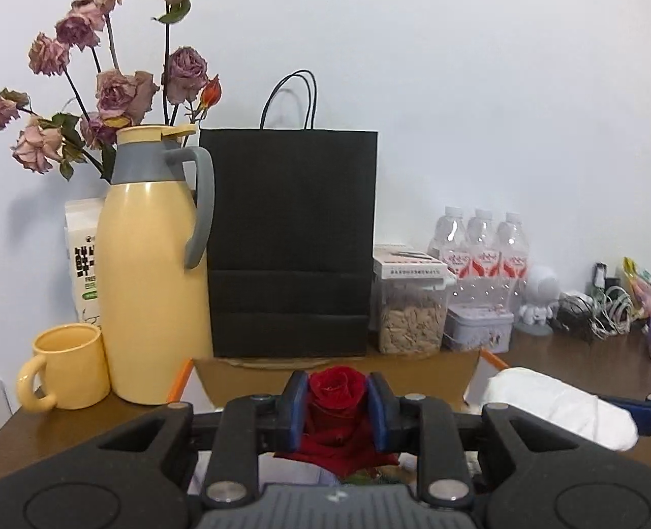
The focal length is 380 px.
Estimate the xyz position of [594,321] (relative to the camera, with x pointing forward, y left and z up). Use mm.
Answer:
(651, -570, -114)

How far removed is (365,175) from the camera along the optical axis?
20.29 inches

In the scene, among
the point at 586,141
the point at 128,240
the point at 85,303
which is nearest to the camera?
the point at 128,240

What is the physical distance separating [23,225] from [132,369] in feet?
1.56

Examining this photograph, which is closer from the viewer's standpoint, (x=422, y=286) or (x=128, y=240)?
(x=128, y=240)

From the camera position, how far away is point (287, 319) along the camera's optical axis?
1.788ft

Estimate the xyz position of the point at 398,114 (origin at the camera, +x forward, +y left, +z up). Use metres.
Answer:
(0.622, -0.126, 0.265)

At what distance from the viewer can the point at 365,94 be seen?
610mm

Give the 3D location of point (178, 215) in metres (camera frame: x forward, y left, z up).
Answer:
(0.385, 0.158, 0.054)

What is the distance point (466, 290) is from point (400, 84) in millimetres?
385

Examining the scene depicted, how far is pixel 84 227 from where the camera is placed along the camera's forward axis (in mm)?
432

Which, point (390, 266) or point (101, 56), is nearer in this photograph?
point (390, 266)

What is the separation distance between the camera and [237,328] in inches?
21.30

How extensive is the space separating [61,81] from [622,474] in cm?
85.1

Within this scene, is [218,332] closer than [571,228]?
Yes

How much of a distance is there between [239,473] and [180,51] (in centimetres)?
48.3

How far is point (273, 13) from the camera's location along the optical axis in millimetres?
564

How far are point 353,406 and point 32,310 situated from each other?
2.588ft

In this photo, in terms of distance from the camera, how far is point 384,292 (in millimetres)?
546

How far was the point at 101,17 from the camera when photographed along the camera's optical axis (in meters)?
0.32

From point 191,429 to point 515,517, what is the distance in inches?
3.14

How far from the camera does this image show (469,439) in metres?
0.09

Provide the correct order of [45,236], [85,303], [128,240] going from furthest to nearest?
[45,236]
[85,303]
[128,240]
